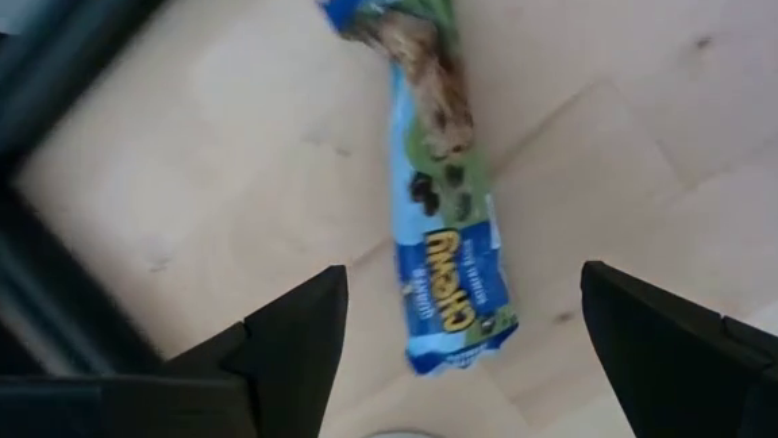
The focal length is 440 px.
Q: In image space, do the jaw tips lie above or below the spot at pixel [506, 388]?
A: above
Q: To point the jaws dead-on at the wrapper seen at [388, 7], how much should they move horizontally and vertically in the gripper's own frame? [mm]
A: left 19 / up 64
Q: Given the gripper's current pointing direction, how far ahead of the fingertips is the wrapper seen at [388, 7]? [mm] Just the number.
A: 36
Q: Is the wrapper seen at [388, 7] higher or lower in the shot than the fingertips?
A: higher
